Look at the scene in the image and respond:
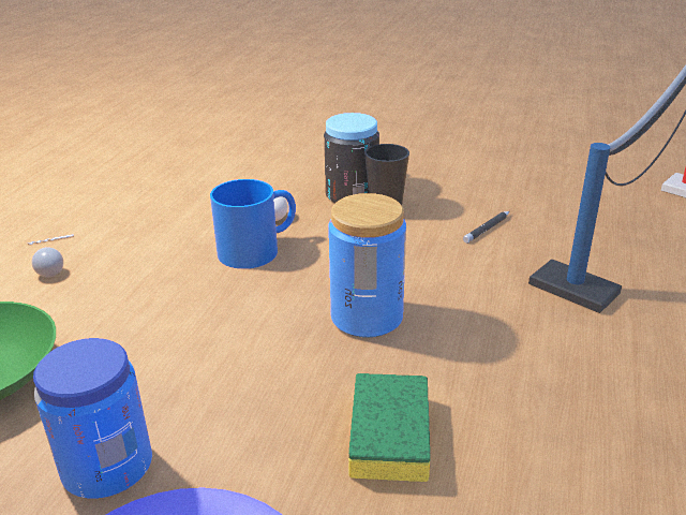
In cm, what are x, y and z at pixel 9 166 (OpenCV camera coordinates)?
(-58.9, -16.0, 127.0)

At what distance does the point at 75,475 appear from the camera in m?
0.627

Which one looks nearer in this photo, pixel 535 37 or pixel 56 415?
pixel 56 415

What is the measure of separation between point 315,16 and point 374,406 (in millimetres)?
1729

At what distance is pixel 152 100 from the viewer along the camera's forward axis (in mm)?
1559

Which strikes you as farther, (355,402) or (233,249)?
(233,249)

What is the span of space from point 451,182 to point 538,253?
0.245 meters

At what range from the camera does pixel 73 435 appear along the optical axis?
60.0 centimetres

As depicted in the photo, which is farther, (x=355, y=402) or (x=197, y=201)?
(x=197, y=201)

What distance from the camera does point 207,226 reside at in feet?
3.524

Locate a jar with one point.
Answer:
(367, 264)

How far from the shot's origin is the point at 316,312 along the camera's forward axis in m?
0.885

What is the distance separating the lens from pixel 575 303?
894 mm

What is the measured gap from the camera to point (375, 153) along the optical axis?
1081 millimetres

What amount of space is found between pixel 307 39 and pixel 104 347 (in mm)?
1499

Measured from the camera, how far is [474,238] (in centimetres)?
102.6

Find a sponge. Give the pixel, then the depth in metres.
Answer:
(390, 428), 0.674 metres

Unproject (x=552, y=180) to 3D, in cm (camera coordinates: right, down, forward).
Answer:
(34.7, -12.7, 119.3)

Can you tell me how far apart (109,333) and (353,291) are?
0.298 m
